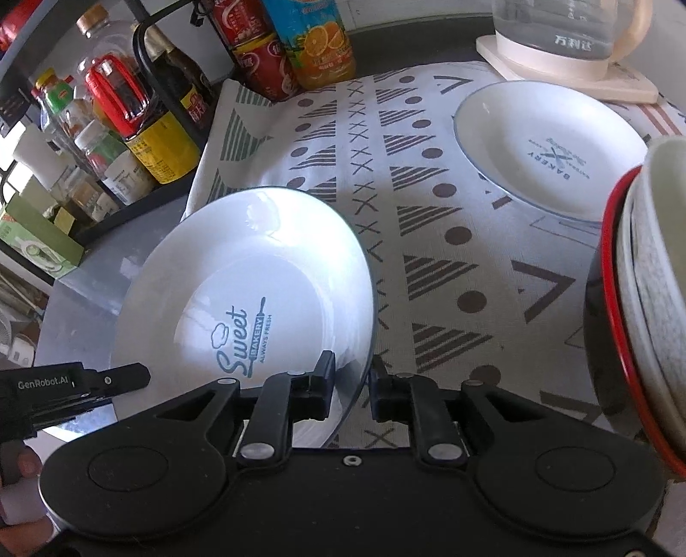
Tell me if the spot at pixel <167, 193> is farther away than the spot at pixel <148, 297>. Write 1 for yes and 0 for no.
1

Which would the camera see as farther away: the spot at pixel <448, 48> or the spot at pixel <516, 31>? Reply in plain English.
Given the spot at pixel <448, 48> and the spot at pixel <516, 31>, the farther one from the lens is the spot at pixel <448, 48>.

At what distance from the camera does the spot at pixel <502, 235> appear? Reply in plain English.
The photo places the spot at pixel <502, 235> at a depth of 20.0 cm.

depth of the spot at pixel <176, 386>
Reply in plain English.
From the viewpoint of this photo, the spot at pixel <176, 386> is 18.2 cm away.

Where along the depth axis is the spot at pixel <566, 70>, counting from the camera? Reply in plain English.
In camera coordinates, the spot at pixel <566, 70> has a depth of 21.9 cm.

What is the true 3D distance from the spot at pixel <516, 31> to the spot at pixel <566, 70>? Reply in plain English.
From the spot at pixel <516, 31> to the spot at pixel <566, 70> it is 6.5 cm.

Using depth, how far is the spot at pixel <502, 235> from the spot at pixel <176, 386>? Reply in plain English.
As the crow flies, the spot at pixel <502, 235> to the spot at pixel <176, 386> is 24.3 cm.

